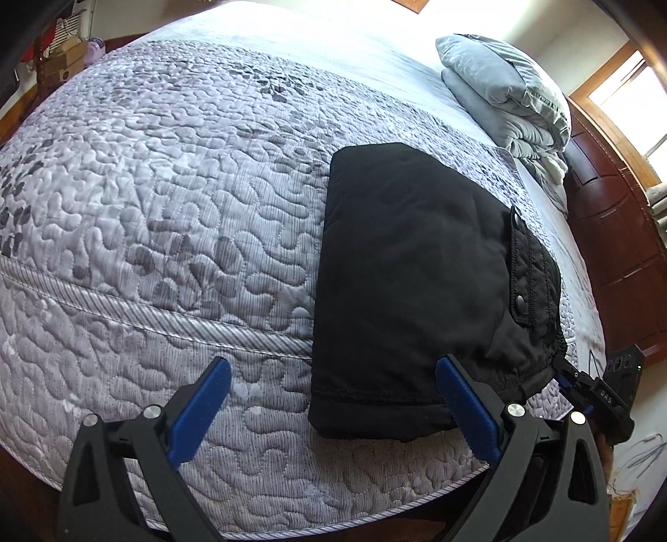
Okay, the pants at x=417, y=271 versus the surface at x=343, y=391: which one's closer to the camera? Going with the surface at x=343, y=391.
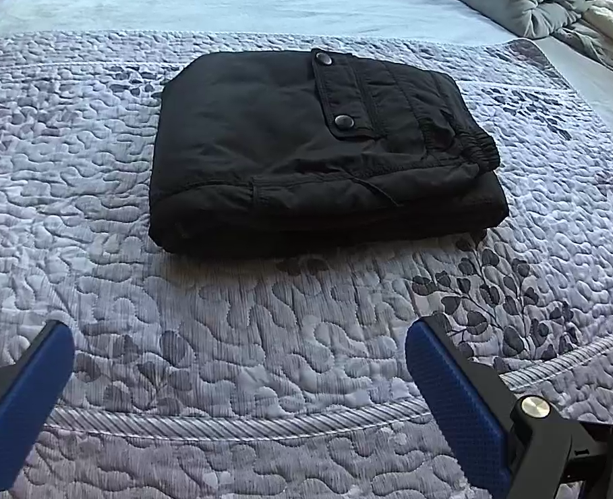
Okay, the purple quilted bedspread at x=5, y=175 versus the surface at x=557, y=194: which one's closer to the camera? Going with the purple quilted bedspread at x=5, y=175.
